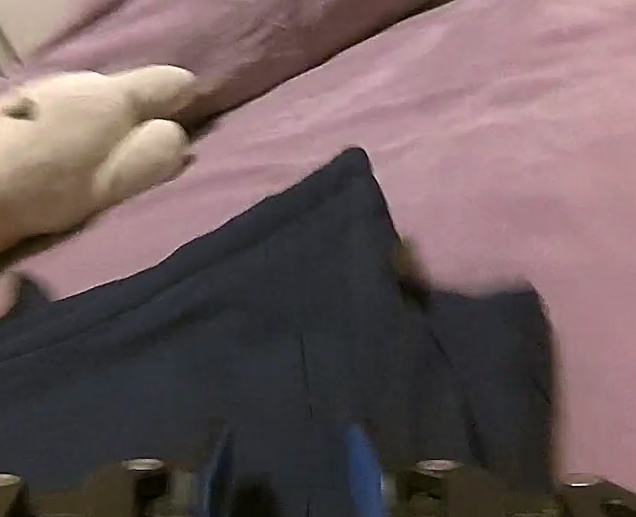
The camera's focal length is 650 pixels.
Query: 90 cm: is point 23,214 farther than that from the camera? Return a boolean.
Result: false
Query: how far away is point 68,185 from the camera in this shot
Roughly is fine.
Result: 54 cm
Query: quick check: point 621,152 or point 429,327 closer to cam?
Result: point 429,327
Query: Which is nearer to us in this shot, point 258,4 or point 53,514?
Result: point 53,514
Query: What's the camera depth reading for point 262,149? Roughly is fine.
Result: 50 cm
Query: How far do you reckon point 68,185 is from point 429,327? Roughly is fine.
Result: 43 cm
